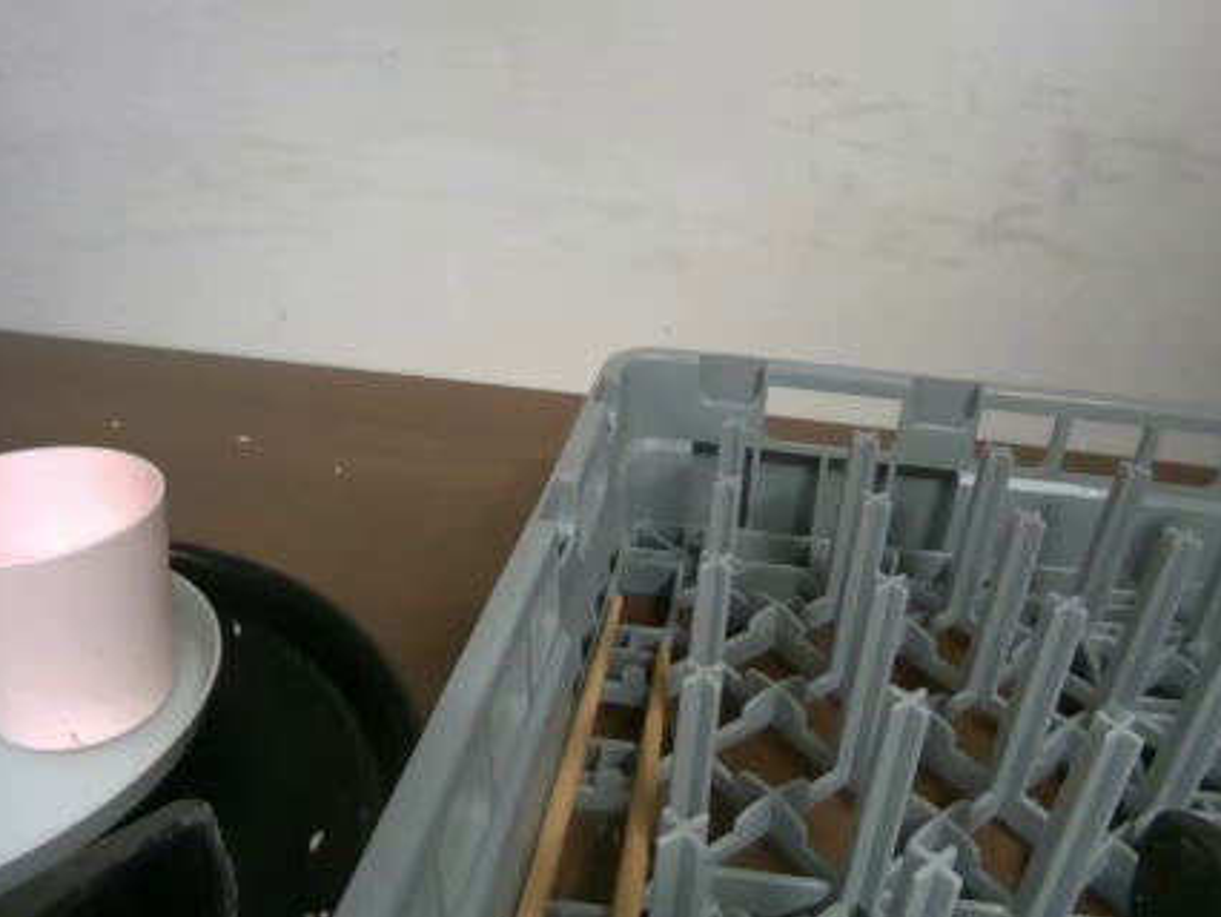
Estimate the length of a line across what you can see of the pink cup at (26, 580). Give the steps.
Physical size ≈ 10.1 cm
Edge pixels: (18, 453), (38, 750)
Apparent size = sqrt((38 - 18)^2 + (750 - 453)^2) = 298 px
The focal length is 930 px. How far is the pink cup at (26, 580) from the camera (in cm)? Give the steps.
Distance = focal length * physical size / apparent size = 930 * 10.1 / 298 = 31.5 cm
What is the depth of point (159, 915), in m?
0.083
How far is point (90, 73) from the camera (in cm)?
57.3
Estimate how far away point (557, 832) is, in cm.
28.2
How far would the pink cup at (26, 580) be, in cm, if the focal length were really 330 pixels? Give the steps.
Distance = focal length * physical size / apparent size = 330 * 10.1 / 298 = 11.2 cm
